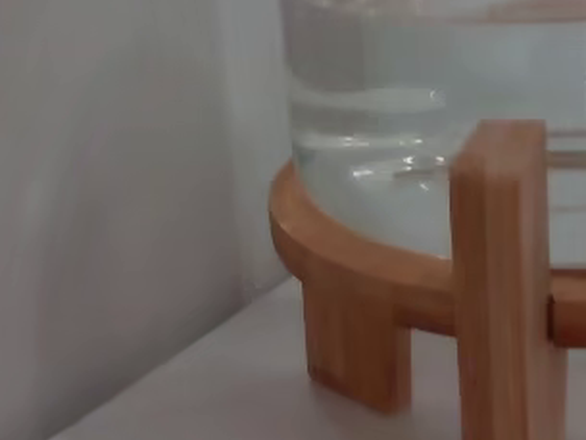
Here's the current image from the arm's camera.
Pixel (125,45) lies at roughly 0.43 metres from the camera.
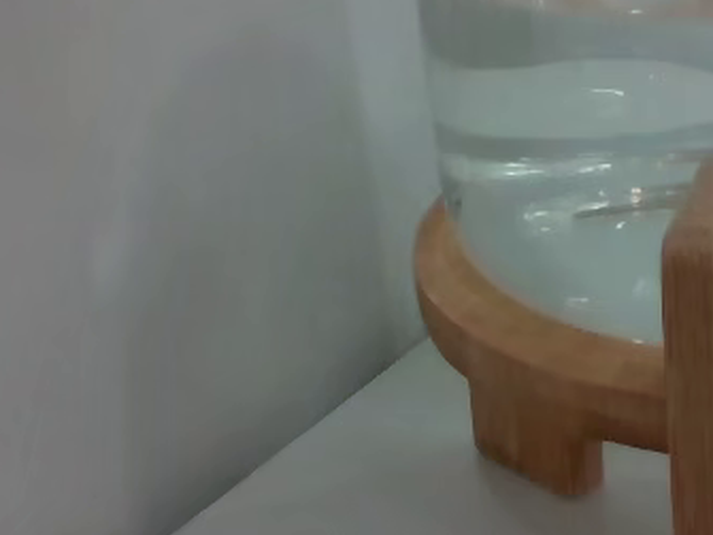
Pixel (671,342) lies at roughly 0.18 metres from the camera.
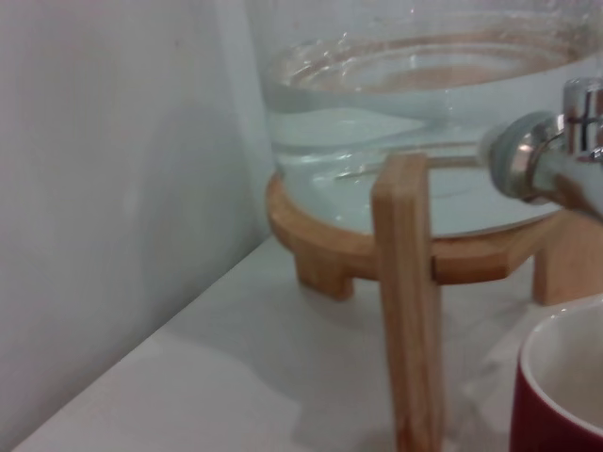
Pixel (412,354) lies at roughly 0.20 metres from the camera.
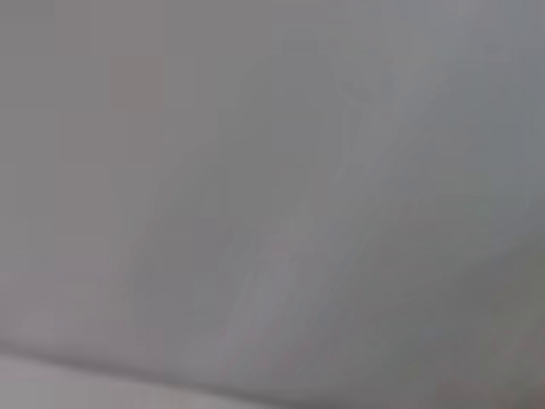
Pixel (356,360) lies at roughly 0.46 metres from the camera.
